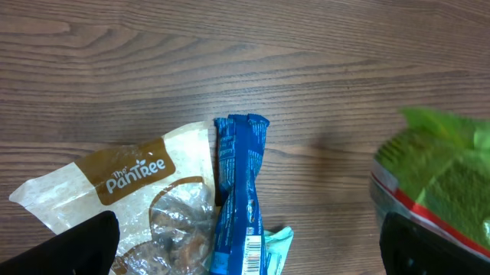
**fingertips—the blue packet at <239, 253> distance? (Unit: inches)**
About 5.2 inches.

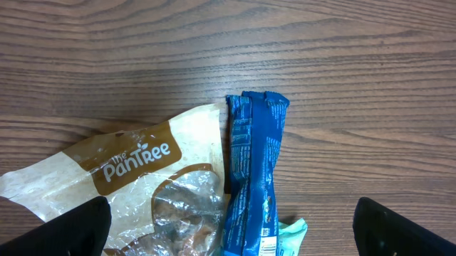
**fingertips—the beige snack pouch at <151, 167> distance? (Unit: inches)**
About 4.3 inches.

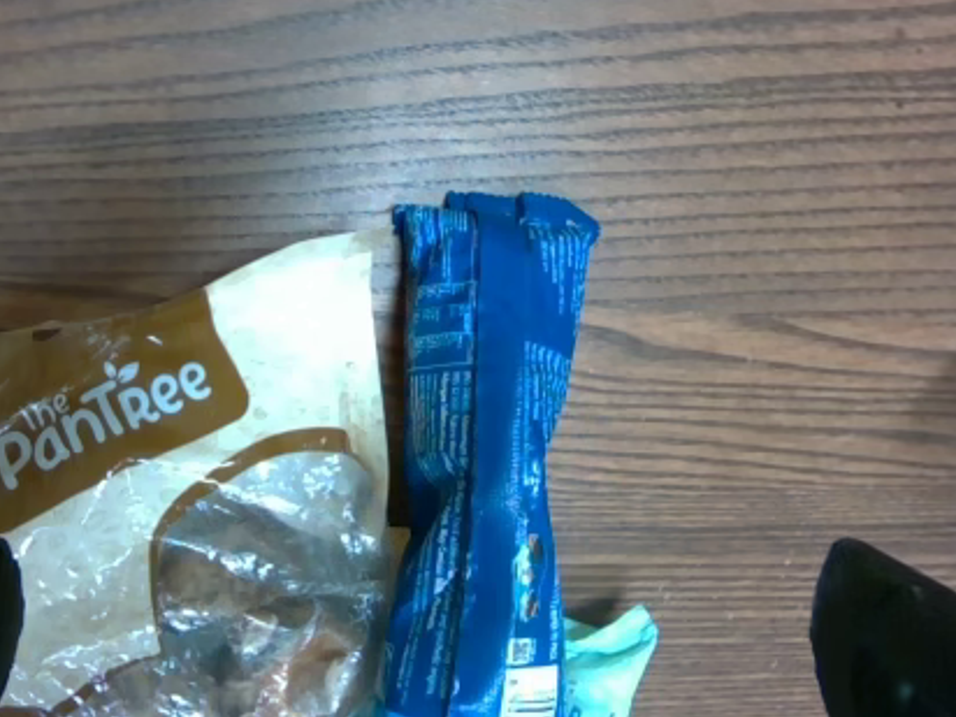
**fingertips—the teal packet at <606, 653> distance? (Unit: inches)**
About 6.7 inches.

